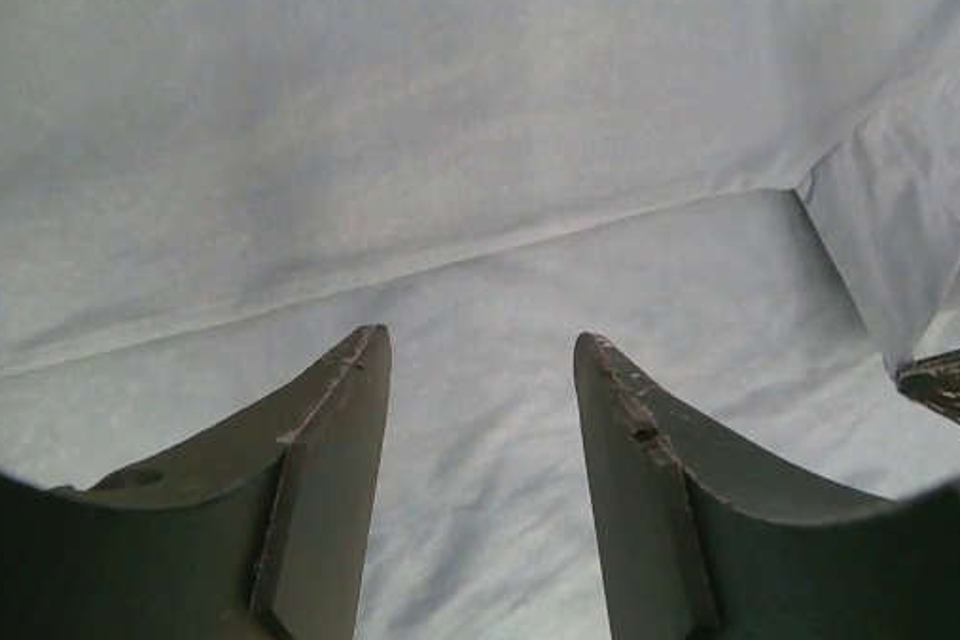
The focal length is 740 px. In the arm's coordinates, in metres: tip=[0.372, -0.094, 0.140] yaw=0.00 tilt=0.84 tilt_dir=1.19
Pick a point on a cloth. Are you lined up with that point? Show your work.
Cloth: pixel (743, 127)
Going straight down, the gripper lands at: (349, 271)
Offset right in the image ≈ 0.170 m
Offset up in the image ≈ 0.057 m
Image right, in the arm's axes = (cos(yaw), sin(yaw)) = (cos(0.00), sin(0.00)) = (1.000, 0.000)
Image up, in the arm's axes = (-sin(yaw), cos(yaw)) = (0.000, 1.000)
Move = offset right × image right + offset up × image up = 0.170 × (1.000, 0.000) + 0.057 × (0.000, 1.000) = (0.170, 0.057) m
New position = tip + move = (0.372, -0.094) + (0.170, 0.057) = (0.542, -0.037) m
Distance to move = √(0.170² + 0.057²) = 0.179 m
Lined up (within 0.02 m)? 0.179 ≥ 0.02, so no
